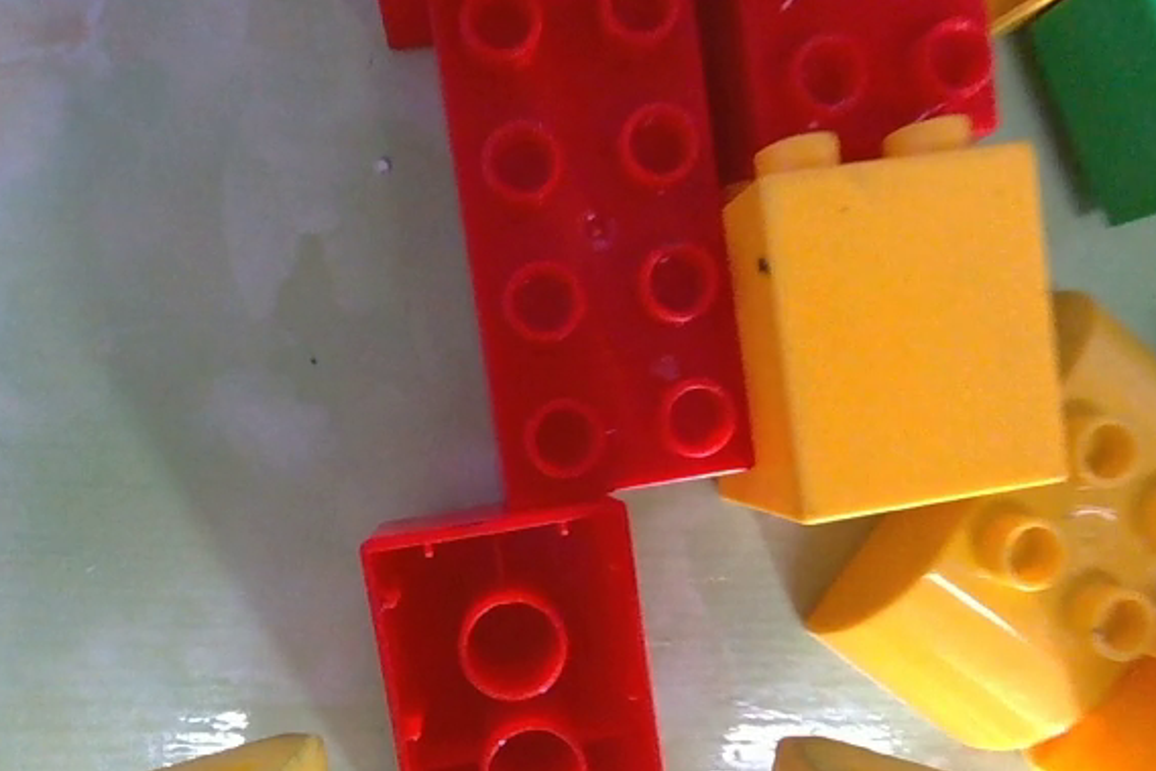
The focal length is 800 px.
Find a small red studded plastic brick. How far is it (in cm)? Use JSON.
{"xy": [857, 66], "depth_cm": 9.4}
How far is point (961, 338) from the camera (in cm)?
8.7
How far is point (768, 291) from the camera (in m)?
0.09
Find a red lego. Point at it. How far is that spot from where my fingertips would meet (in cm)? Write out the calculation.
Where the fingertips would meet: pixel (548, 727), depth ≈ 9.5 cm
Red lego: pixel (505, 611), depth ≈ 9.7 cm
Forward = object depth - fingertip depth = 9.7 - 9.5 = 0.2 cm
Right of the fingertips ≈ -0.5 cm
Down from the fingertips ≈ -1.4 cm
Straight-line distance = √(forward² + right² + down²) = √(0.2² + (-0.5)² + (-1.4)²) = 1.5 cm
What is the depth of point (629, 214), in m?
0.09
